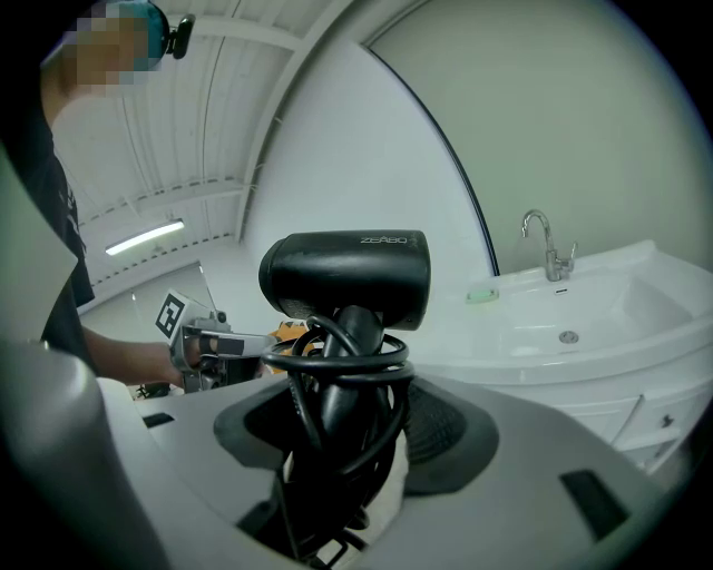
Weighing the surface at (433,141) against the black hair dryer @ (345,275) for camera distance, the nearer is the black hair dryer @ (345,275).
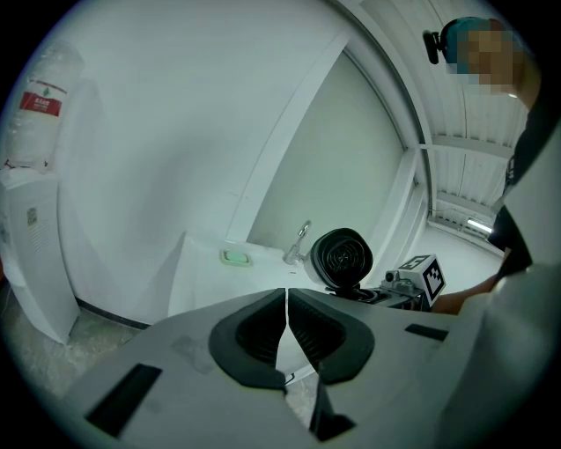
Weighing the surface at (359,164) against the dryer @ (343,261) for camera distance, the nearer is the dryer @ (343,261).
